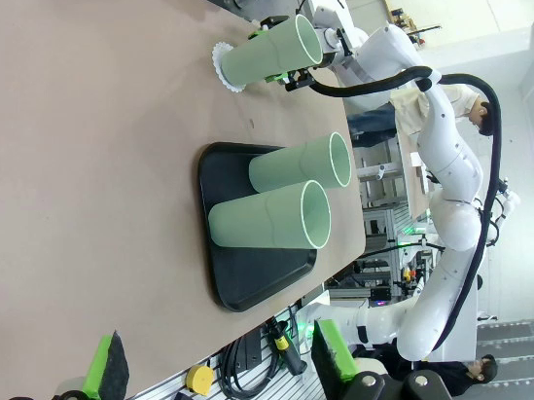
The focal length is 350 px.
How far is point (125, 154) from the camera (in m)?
0.415
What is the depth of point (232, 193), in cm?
56.3
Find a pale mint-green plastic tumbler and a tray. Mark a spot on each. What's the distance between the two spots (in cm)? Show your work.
Pale mint-green plastic tumbler: pixel (288, 216), depth ≈ 40.9 cm
Tray: pixel (247, 274), depth ≈ 56.9 cm
Offset across the image ≈ 10.5 cm
Depth offset = 56.9 - 40.9 = 16.0 cm
Total distance = √(offset across the image² + depth offset²) = √(10.5² + 16.0²) = 19.1 cm
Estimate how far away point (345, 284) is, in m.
2.953
